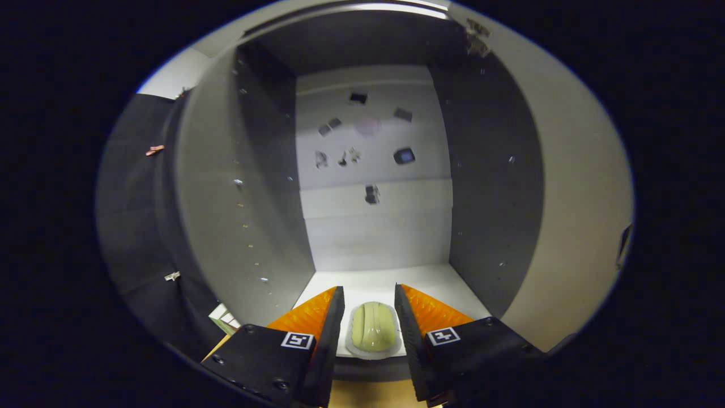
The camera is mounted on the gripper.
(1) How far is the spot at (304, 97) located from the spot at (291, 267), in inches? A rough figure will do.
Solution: 17 in
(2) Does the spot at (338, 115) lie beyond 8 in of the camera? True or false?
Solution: true
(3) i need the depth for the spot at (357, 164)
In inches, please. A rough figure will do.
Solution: 15 in
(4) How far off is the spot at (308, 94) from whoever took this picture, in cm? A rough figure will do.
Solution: 33 cm
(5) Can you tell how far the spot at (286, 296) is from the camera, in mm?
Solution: 274 mm
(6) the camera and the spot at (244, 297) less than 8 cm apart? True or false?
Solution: false
